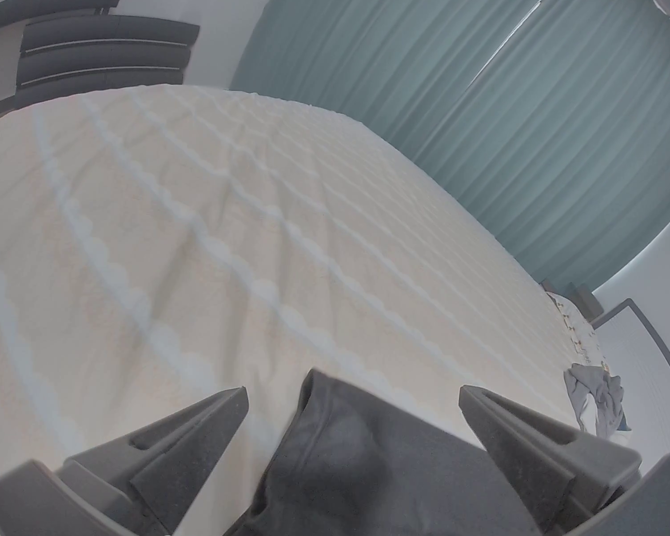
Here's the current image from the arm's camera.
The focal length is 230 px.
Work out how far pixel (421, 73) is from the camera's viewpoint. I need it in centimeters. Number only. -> 110
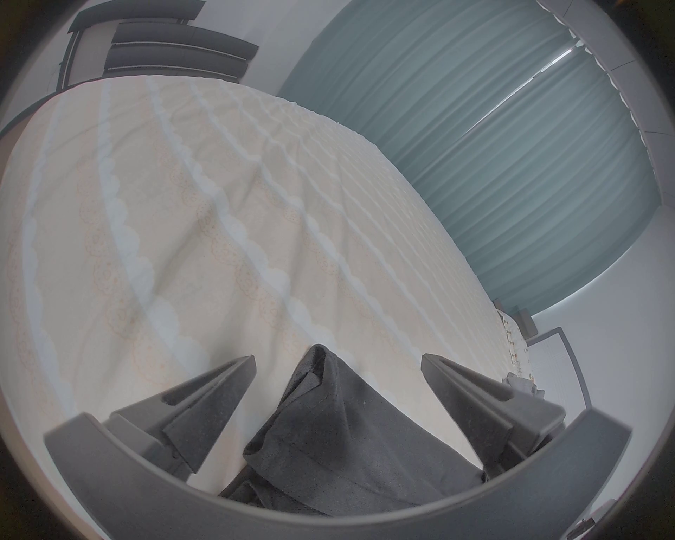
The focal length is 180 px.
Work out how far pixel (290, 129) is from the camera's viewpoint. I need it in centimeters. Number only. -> 30
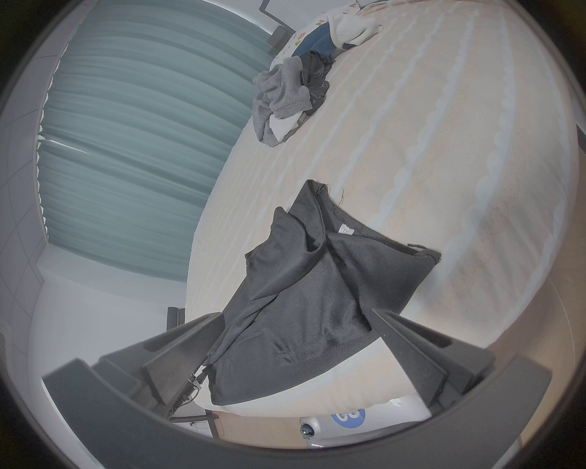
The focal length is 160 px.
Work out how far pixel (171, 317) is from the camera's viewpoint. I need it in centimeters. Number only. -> 179
